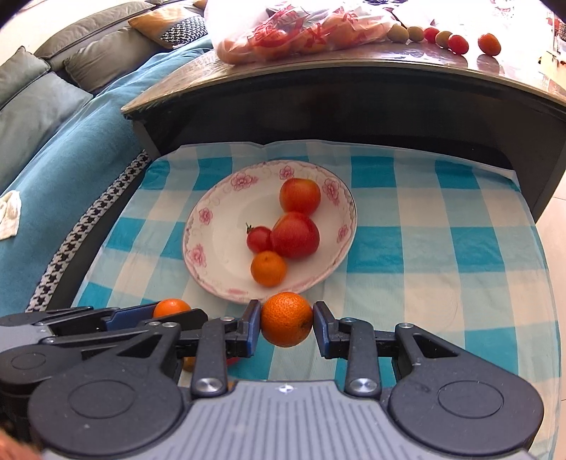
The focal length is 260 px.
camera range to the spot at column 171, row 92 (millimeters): 270
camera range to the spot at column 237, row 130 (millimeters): 329
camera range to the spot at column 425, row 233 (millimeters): 249
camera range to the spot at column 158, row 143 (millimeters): 371
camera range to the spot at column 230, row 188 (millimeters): 319
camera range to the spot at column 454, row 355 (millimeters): 64
